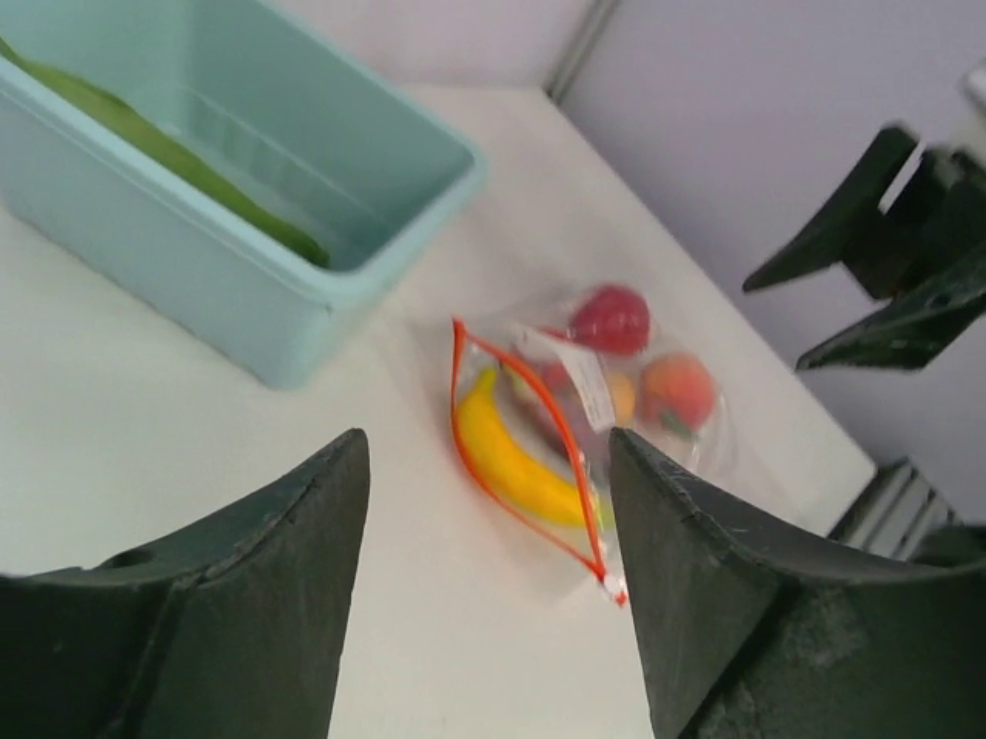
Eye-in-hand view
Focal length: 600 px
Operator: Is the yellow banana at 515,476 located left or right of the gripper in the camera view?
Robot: right
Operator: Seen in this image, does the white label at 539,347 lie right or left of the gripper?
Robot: right
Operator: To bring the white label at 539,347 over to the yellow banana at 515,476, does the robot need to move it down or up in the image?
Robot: down
